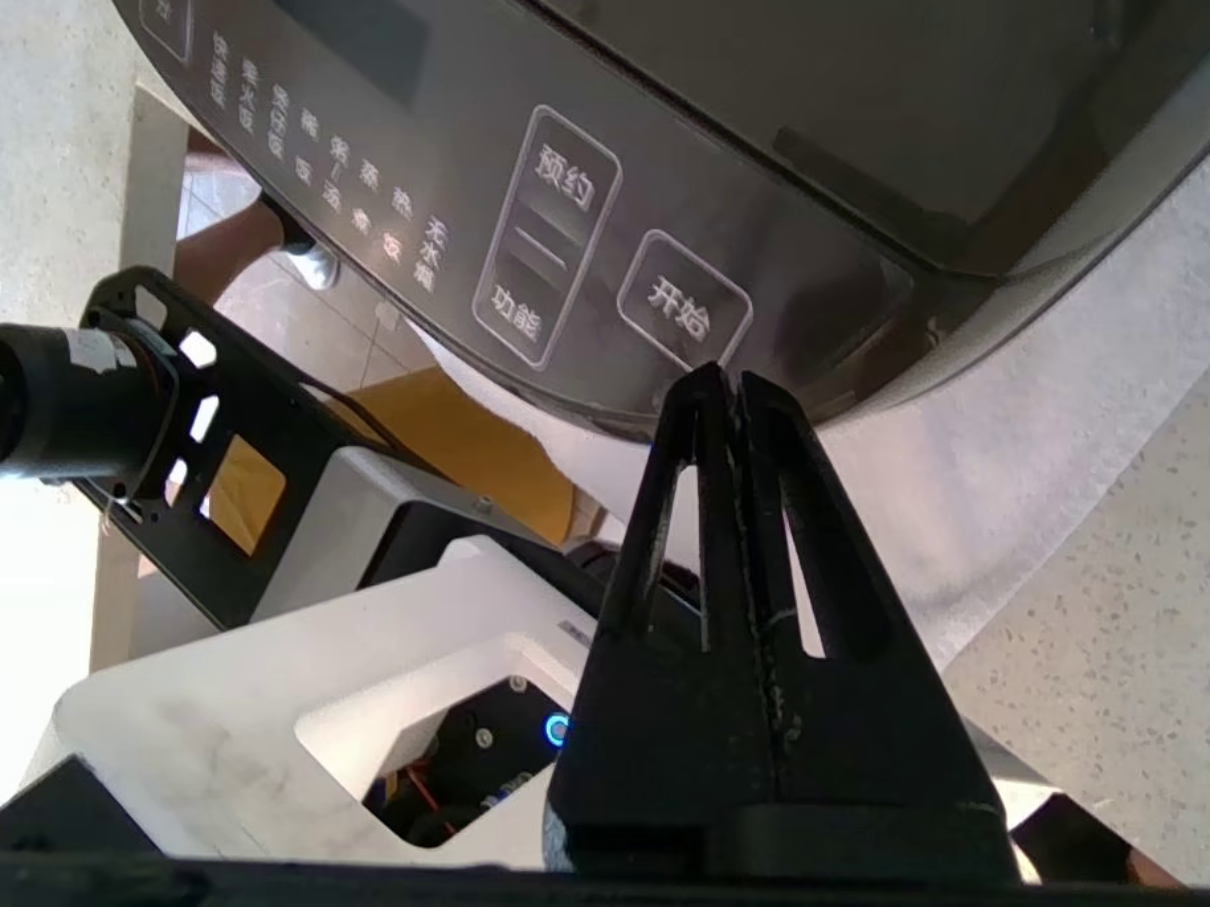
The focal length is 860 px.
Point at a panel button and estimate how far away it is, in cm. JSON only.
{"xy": [685, 306], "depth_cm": 14.8}
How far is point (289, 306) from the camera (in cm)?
168.8
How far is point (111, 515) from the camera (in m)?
0.566
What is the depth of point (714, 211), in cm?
13.8
